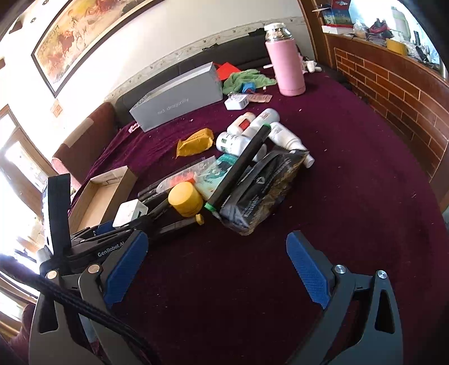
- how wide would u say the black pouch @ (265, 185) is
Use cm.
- 5.2 cm
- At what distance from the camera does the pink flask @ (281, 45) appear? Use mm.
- Maybe 249 mm.
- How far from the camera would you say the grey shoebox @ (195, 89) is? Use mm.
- Looks like 422 mm.
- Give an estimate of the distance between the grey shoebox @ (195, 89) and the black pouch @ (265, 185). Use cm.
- It comes to 36.9 cm.
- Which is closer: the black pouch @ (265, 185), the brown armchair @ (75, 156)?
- The nearer one is the black pouch.
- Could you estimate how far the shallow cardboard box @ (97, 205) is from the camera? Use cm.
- Depth: 36.6 cm.
